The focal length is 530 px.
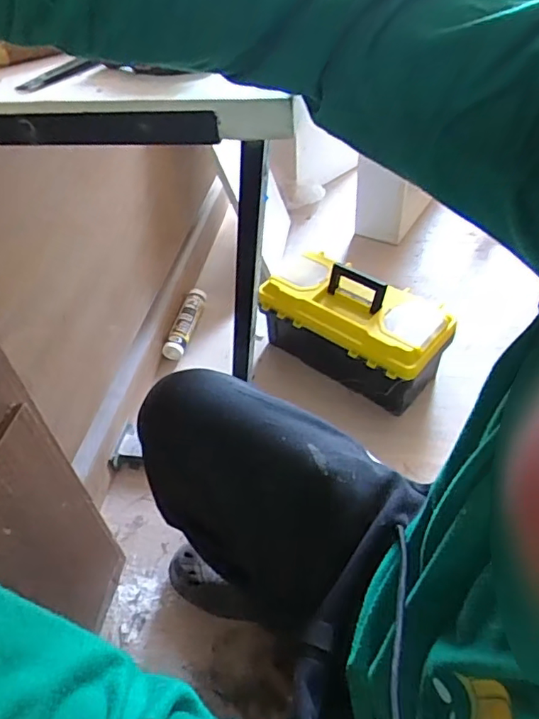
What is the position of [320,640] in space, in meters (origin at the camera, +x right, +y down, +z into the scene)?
(0.045, 0.249, 0.470)

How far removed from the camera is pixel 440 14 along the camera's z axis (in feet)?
0.852

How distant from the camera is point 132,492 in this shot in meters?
1.022

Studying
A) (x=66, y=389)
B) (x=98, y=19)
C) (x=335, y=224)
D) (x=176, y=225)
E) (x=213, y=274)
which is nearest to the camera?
(x=98, y=19)

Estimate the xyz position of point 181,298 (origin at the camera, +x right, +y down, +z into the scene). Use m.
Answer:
(-0.216, -0.152, 1.311)

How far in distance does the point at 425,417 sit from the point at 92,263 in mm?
711

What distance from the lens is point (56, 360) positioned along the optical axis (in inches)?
33.54

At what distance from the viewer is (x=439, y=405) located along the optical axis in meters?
1.098

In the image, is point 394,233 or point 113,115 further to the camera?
point 394,233

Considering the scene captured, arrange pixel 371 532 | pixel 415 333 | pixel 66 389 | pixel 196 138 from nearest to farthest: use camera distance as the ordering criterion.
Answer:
pixel 196 138
pixel 371 532
pixel 66 389
pixel 415 333

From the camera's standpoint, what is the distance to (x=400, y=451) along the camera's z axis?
1.059 m

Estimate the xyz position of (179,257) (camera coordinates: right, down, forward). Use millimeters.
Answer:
(-213, -243, 1259)

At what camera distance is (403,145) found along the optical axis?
0.303 m

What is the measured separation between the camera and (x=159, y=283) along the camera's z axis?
47.18 inches

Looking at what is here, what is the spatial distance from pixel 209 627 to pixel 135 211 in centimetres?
75.0

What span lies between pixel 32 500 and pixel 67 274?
36.9 cm

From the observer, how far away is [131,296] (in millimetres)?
1078

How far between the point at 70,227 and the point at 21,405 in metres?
0.341

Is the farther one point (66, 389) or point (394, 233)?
point (394, 233)

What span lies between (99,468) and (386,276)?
0.901 meters

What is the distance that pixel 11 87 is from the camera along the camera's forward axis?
430 mm

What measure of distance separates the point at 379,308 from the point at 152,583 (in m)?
0.655

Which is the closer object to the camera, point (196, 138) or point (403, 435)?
point (196, 138)
